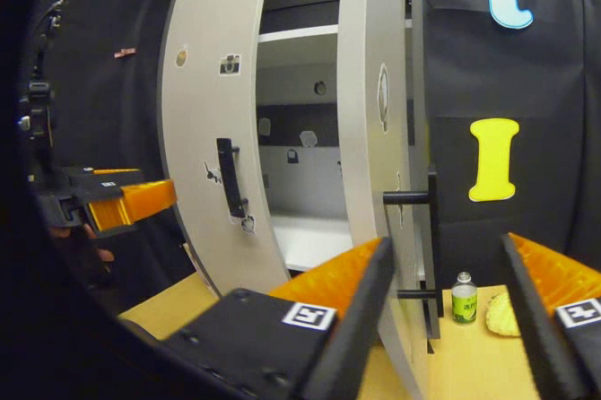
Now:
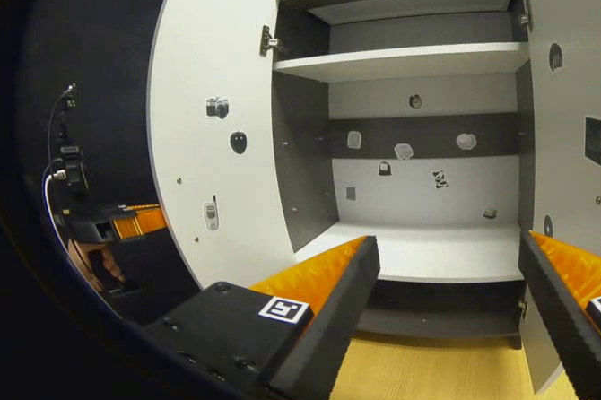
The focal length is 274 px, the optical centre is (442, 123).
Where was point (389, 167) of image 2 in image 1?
[296, 155]
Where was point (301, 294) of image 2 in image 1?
on the gripper
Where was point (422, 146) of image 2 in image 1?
[325, 134]
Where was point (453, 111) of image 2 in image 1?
hidden
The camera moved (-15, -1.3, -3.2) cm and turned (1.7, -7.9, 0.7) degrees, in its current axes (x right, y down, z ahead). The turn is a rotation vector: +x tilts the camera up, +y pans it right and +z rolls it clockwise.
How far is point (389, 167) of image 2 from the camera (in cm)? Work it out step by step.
Match in image 1: (296, 155)
Lens distortion: too large to triangulate
Depth ≈ 65.1 cm
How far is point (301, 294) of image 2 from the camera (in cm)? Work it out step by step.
Match in image 1: it moves with the camera, so can't triangulate
Depth ≈ 7.1 cm
